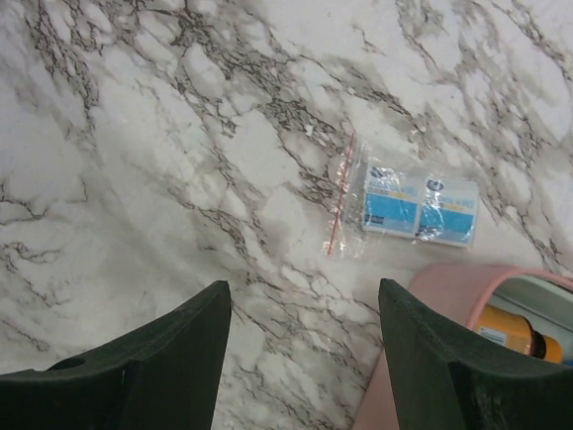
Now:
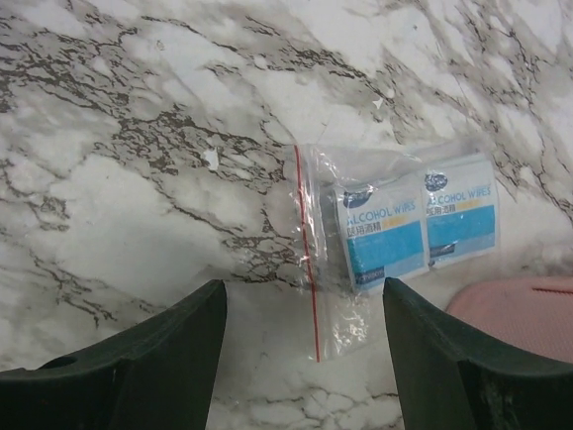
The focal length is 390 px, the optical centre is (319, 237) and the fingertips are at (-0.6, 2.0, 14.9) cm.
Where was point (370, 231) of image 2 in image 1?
[381, 194]
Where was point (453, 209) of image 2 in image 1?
[442, 206]
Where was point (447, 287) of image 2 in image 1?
[425, 259]
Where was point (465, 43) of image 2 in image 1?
[486, 115]
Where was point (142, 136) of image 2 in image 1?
[280, 108]
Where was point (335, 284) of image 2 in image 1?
[352, 221]
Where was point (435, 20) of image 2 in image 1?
[468, 96]
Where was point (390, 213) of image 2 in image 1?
[398, 190]
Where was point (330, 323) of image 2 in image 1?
[341, 239]
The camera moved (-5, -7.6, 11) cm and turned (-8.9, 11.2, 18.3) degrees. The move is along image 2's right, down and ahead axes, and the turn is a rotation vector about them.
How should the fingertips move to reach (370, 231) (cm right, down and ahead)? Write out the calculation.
In image 1: (381, 194)
Lens distortion: small
Corrected for the turn = (381, 194) rotated by (8.9, -11.2, -18.3) degrees = (279, 127)
Disparity in y = 127 - 231 = -104 px
Pixels from centre = 127 - 237 = -110 px
Depth = (focal length * move down - pixels from centre * move ahead) / disparity = (390 * (-7.6) - (-110) * 11) / (-104) = (-2964 - (-1210)) / (-104) = -1754 / (-104) = 16.9 cm
Right of the camera = (x - centre x) * depth / focal length = (370 - 319) * 16.9 / 390 = 2.2 cm
Down from the camera = (y - centre y) * depth / focal length = (231 - 237) * 16.9 / 390 = -0.3 cm
Offset = (right, down, depth) - fingertips = (2.2, -0.3, 16.9) - (-0.6, 2.0, 14.9) = (2.8, -2.3, 2.0) cm
Is that point where the fingertips would close? no
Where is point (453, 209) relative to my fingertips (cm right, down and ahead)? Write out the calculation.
In image 1: (442, 206)
Lens distortion: small
Corrected for the turn = (442, 206) rotated by (8.9, -11.2, -18.3) degrees = (340, 122)
Disparity in x = 340 - 453 = -113 px
Pixels from centre = 340 - 319 = 21 px
Depth = (focal length * move right - pixels from centre * move ahead) / disparity = (390 * (-5) - 21 * 11) / (-113) = (-1950 - 231) / (-113) = -2181 / (-113) = 19.3 cm
Right of the camera = (x - centre x) * depth / focal length = (453 - 319) * 19.3 / 390 = 6.6 cm
Down from the camera = (y - centre y) * depth / focal length = (209 - 237) * 19.3 / 390 = -1.4 cm
Offset = (right, down, depth) - fingertips = (6.6, -1.4, 19.3) - (-0.6, 2.0, 14.9) = (7.2, -3.4, 4.4) cm
Is that point where the fingertips would close? no
